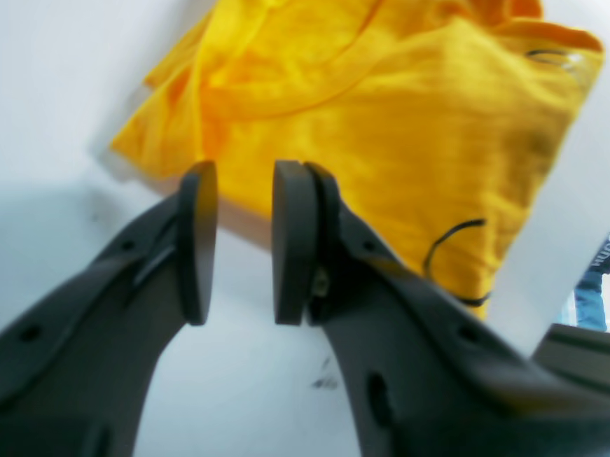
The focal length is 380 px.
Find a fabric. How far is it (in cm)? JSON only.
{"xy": [379, 66], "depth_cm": 20.2}
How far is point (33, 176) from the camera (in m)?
0.177
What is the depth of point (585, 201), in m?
0.242
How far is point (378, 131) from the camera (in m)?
0.196
